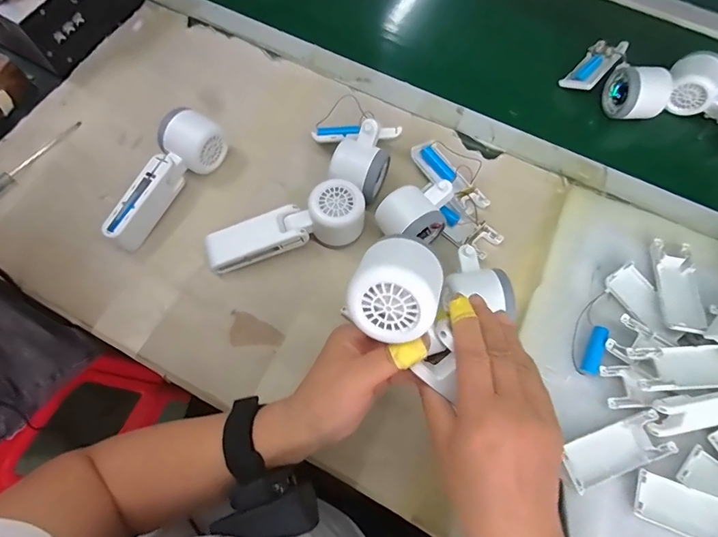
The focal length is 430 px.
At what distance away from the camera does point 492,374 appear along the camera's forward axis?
0.261 metres

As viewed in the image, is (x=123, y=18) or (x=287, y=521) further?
(x=123, y=18)

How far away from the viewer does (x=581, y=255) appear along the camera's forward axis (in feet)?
1.502

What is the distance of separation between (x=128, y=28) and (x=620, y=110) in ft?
2.076

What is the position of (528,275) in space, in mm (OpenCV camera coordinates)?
(179, 8, 449)

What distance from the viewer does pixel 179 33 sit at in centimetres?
55.5

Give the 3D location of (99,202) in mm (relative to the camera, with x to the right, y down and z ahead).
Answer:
(-286, -73, 470)

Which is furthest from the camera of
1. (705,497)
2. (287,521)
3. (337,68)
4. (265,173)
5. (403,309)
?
(337,68)

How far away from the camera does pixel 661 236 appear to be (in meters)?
0.457

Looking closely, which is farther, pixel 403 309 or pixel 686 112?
pixel 686 112

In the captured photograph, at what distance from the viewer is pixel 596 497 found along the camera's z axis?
36.5 centimetres

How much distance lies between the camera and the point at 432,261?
0.281m

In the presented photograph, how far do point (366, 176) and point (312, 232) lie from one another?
3.17 inches

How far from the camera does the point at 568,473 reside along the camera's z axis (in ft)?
1.214

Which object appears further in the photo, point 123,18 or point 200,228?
point 123,18

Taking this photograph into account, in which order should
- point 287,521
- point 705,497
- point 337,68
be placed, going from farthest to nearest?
1. point 337,68
2. point 705,497
3. point 287,521

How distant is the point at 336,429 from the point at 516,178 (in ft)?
1.169

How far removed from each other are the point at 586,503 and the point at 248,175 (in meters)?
0.465

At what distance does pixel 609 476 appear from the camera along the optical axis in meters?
0.376

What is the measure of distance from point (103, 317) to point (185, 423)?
0.512 feet

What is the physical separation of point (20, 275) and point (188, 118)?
234 millimetres

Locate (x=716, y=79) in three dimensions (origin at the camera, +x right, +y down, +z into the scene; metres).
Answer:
(0.417, -0.221, 0.496)

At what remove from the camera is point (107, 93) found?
528mm
